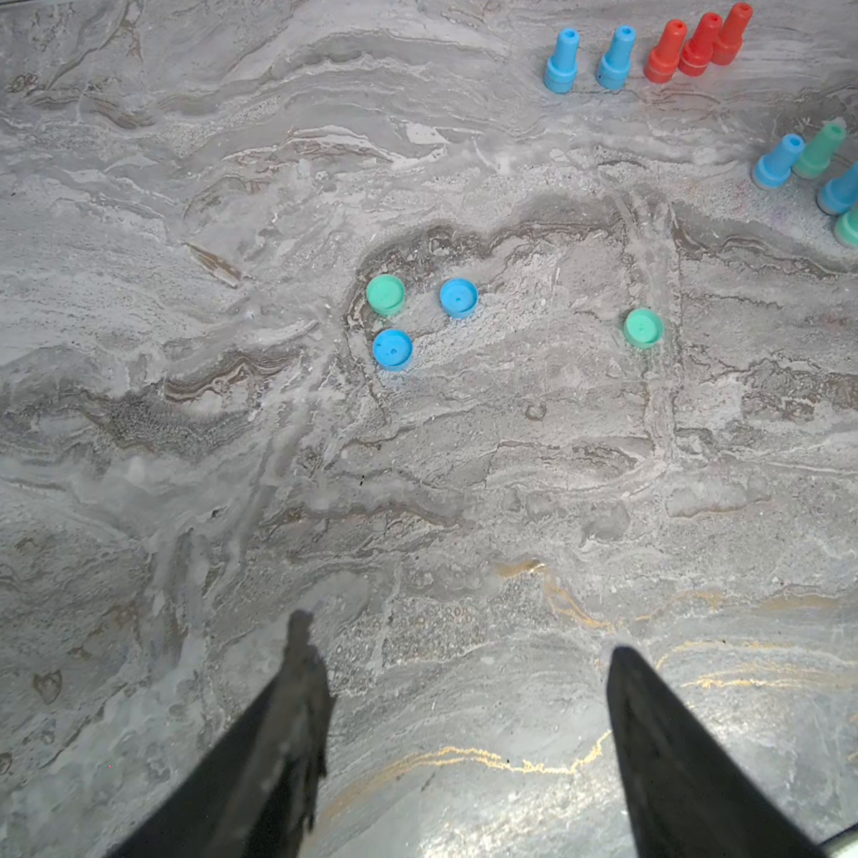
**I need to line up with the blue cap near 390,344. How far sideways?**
Left 51 mm

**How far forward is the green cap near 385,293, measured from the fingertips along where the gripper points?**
265 mm

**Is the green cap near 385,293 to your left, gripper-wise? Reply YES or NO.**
YES

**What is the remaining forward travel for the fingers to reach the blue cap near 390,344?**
239 mm

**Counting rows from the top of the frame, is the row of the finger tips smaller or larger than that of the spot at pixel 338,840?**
Smaller

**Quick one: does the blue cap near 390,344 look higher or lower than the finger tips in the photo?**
Higher

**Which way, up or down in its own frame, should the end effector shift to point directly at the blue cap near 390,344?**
Down

